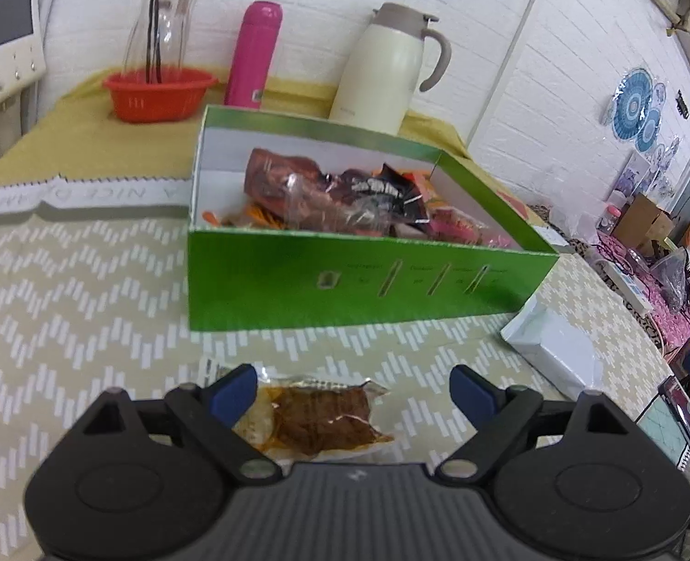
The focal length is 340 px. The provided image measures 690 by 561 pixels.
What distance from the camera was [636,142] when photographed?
938 millimetres

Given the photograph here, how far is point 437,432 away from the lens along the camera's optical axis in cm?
17.8

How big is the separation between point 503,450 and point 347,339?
6.06 inches

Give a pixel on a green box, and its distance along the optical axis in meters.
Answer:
(350, 283), 0.192 meters

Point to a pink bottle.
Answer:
(255, 53)

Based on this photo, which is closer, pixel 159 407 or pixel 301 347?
pixel 159 407

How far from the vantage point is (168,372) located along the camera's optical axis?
0.157 m

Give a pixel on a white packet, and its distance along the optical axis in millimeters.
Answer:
(552, 343), 233 millimeters

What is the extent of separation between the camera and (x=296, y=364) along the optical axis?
187mm

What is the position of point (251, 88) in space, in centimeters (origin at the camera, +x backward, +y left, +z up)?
(-47.7, 15.4, 31.0)

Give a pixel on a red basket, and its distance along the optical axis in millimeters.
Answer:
(161, 95), 359 millimeters

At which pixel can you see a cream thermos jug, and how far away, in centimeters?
[386,67], 49.2 centimeters

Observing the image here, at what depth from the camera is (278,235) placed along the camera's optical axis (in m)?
0.154

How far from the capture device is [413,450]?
0.165 m

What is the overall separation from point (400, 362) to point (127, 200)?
260mm

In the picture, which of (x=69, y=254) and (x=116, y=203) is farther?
(x=116, y=203)

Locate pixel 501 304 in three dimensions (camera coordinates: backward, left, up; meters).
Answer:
(-0.274, -0.135, -0.020)

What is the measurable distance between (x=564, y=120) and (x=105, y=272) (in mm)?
1128

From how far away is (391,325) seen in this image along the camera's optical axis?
0.234 metres

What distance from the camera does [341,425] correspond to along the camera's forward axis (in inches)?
5.50

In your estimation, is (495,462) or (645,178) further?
(645,178)

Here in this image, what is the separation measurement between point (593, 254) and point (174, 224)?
95.5cm

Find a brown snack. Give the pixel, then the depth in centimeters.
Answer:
(322, 417), 14.1 centimeters
